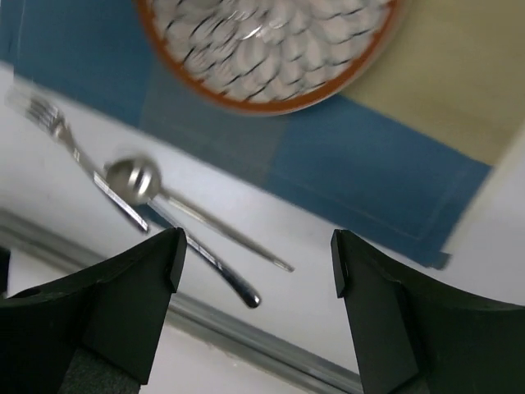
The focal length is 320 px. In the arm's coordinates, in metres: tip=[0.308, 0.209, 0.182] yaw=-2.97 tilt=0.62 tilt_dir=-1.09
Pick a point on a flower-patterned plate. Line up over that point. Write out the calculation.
Flower-patterned plate: at (259, 57)
Where the gripper would land: (302, 167)
Gap right in the picture ≈ -0.037 m
Gap up in the picture ≈ 0.096 m
Picture right, in the arm's axes = (cos(yaw), sin(yaw)) = (cos(-2.97), sin(-2.97)) = (-0.985, -0.171)
Picture up, in the arm's axes = (-sin(yaw), cos(yaw)) = (0.171, -0.985)
Move = gap right × picture right + gap up × picture up = -0.037 × (-0.985, -0.171) + 0.096 × (0.171, -0.985) = (0.053, -0.088) m
Goal = tip + move = (0.308, 0.209) + (0.053, -0.088) = (0.361, 0.121) m
Distance to move = √(0.053² + (-0.088)²) = 0.103 m
Already lined up (within 0.02 m)? 0.103 ≥ 0.02, so no
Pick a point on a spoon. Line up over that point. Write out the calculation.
Spoon: at (134, 176)
Where the gripper would land: (302, 167)
Gap right in the picture ≈ -0.167 m
Gap up in the picture ≈ -0.013 m
Picture right, in the arm's axes = (cos(yaw), sin(yaw)) = (cos(-2.97), sin(-2.97)) = (-0.985, -0.171)
Picture up, in the arm's axes = (-sin(yaw), cos(yaw)) = (0.171, -0.985)
Move = gap right × picture right + gap up × picture up = -0.167 × (-0.985, -0.171) + (-0.013) × (0.171, -0.985) = (0.162, 0.041) m
Goal = tip + move = (0.308, 0.209) + (0.162, 0.041) = (0.470, 0.250) m
Distance to move = √(0.162² + 0.041²) = 0.167 m
Already lined up (within 0.02 m)? 0.167 ≥ 0.02, so no
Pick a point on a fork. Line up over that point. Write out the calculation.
Fork: at (44, 114)
Where the gripper would land: (302, 167)
Gap right in the picture ≈ -0.274 m
Gap up in the picture ≈ 0.047 m
Picture right, in the arm's axes = (cos(yaw), sin(yaw)) = (cos(-2.97), sin(-2.97)) = (-0.985, -0.171)
Picture up, in the arm's axes = (-sin(yaw), cos(yaw)) = (0.171, -0.985)
Move = gap right × picture right + gap up × picture up = -0.274 × (-0.985, -0.171) + 0.047 × (0.171, -0.985) = (0.278, 0.001) m
Goal = tip + move = (0.308, 0.209) + (0.278, 0.001) = (0.586, 0.210) m
Distance to move = √(0.278² + 0.001²) = 0.278 m
Already lined up (within 0.02 m)? 0.278 ≥ 0.02, so no
